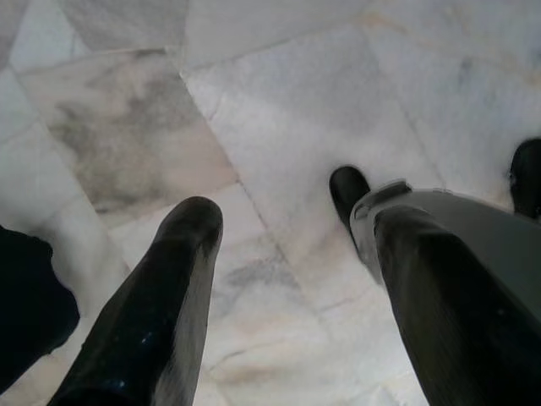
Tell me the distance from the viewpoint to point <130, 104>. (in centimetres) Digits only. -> 63.0
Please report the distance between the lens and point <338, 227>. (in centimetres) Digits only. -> 61.6
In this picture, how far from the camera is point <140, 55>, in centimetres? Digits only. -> 61.6
